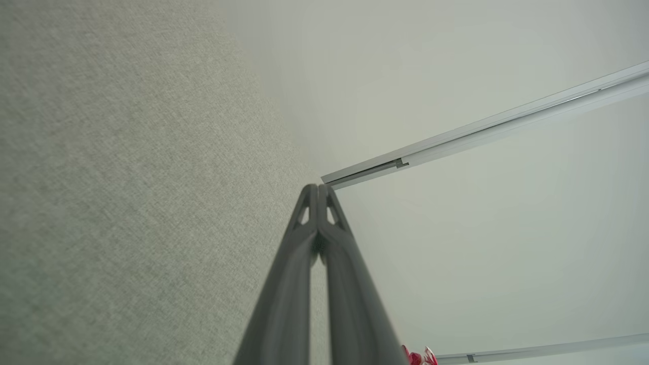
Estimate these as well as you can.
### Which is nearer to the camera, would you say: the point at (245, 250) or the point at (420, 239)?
the point at (245, 250)

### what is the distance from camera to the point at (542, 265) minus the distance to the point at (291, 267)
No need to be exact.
75 centimeters

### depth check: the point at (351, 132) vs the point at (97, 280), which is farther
the point at (351, 132)

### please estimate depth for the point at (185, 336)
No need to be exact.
15 centimeters

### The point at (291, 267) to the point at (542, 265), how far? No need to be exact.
110 centimeters

